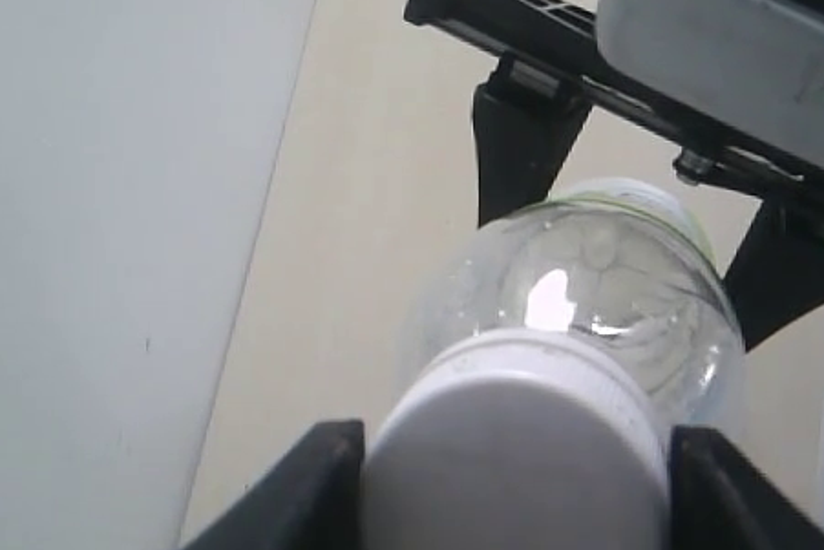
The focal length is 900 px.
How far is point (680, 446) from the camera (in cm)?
11.0
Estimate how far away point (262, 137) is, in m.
0.45
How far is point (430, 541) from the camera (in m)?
0.10
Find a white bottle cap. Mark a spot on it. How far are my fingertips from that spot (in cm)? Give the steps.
Where the fingertips would meet: pixel (528, 491), depth: about 12.0 cm
White bottle cap: pixel (516, 485), depth: about 10.3 cm
Ahead = object depth - fingertip depth = 10.3 - 12.0 = -1.7 cm
Right of the fingertips: about -0.2 cm
Down from the fingertips: about -0.5 cm
Total distance = sqrt(ahead^2 + right^2 + down^2) = sqrt((-1.7)^2 + (-0.2)^2 + (-0.5)^2) = 1.8 cm
